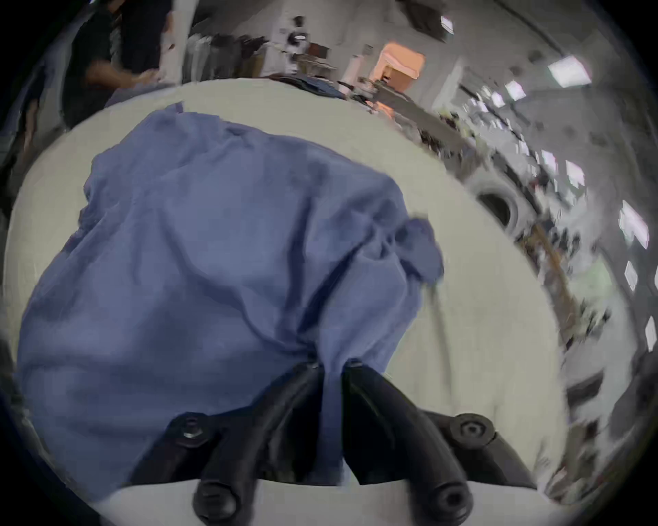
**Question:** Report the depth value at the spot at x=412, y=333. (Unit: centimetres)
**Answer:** The camera is 17.9 centimetres from the spot at x=412, y=333.

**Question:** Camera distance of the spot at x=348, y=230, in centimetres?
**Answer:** I'd say 20.0 centimetres.

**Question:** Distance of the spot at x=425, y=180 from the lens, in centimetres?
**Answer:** Somewhere near 41.4 centimetres.

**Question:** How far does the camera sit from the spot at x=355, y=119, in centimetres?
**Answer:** 50.3 centimetres.

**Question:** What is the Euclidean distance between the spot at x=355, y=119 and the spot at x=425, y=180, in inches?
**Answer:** Approximately 12.2 inches.

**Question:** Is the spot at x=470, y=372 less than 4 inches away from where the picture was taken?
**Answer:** Nope

